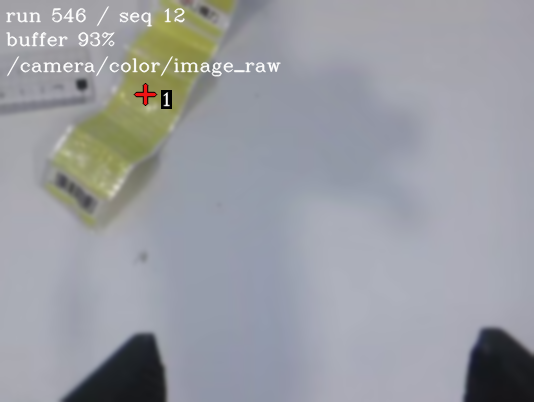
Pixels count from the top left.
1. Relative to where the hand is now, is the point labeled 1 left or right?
left
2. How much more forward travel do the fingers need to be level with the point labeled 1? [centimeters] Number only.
23.9
